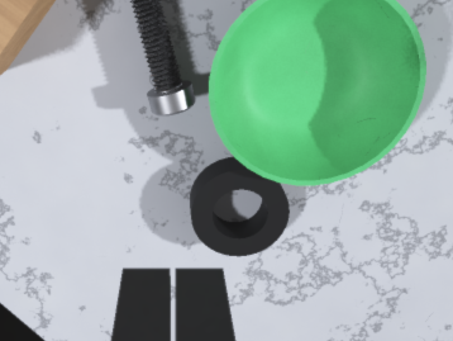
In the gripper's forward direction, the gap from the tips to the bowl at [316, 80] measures 18 cm.
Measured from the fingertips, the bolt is 17 cm away.
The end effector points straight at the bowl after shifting 8 cm to the right and 2 cm up.
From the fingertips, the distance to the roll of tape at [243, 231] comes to 20 cm.
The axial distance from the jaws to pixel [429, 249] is 19 cm.
